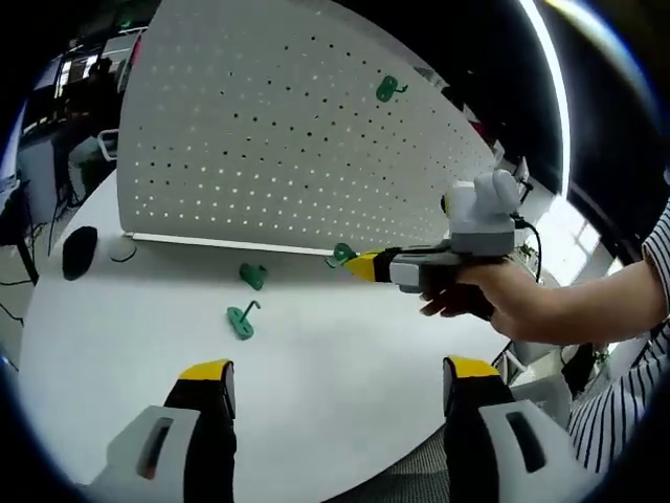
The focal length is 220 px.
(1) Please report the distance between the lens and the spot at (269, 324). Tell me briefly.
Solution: Looks like 26.7 centimetres.
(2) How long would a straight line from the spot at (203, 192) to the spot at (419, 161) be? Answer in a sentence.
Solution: I'd say 36.3 centimetres.
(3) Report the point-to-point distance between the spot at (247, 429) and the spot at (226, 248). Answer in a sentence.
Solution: They're about 27.1 centimetres apart.
